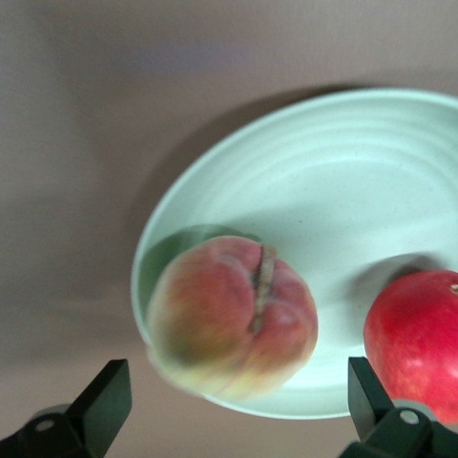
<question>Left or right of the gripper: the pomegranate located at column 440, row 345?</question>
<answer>Right.</answer>
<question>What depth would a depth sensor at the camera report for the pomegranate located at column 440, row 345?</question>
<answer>17.3 cm.</answer>
